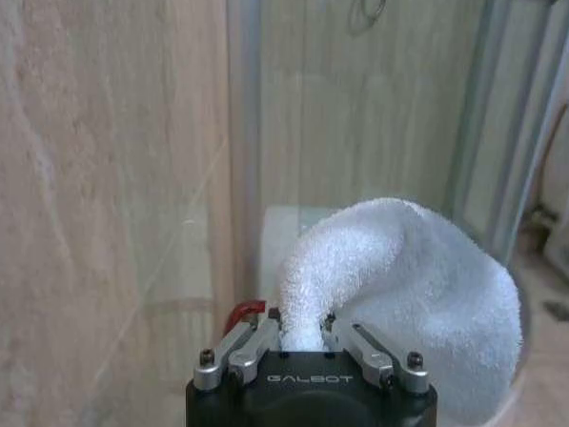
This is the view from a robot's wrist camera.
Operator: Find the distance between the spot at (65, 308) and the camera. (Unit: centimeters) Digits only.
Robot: 14.0
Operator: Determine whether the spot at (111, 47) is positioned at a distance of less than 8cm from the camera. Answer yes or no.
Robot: No
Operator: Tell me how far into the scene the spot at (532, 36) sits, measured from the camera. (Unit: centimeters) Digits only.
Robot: 49.4
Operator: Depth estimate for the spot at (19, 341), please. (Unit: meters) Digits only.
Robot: 0.118
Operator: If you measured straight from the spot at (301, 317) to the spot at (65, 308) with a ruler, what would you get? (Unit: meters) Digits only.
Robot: 0.111
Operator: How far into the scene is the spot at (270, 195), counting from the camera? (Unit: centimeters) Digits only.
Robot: 56.9
